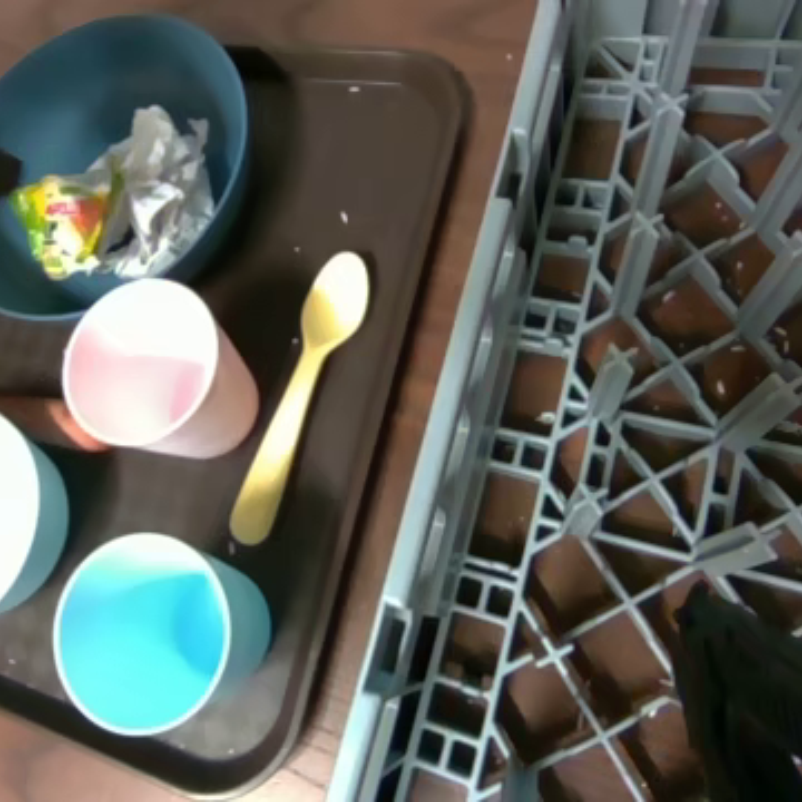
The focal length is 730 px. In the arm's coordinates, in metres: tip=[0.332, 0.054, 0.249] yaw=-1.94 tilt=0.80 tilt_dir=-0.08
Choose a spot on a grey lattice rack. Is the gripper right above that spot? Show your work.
Grey lattice rack: at (758, 335)
Going straight down, the gripper lands at: (465, 649)
Offset right in the image ~ 0.136 m
Offset up in the image ~ 0.131 m
Image right, in the arm's axes = (cos(yaw), sin(yaw)) = (cos(-1.94), sin(-1.94)) = (-0.361, -0.933)
Image up, in the arm's axes = (-sin(yaw), cos(yaw)) = (0.933, -0.361)
Move = offset right * image right + offset up * image up = 0.136 * (-0.361, -0.933) + 0.131 * (0.933, -0.361) = (0.073, -0.174) m
Target = tip + move = (0.332, 0.054) + (0.073, -0.174) = (0.405, -0.120) m
Distance to move = sqrt(0.073**2 + (-0.174)**2) = 0.189 m
Lined up (within 0.02 m)? 0.189 >= 0.02, so no
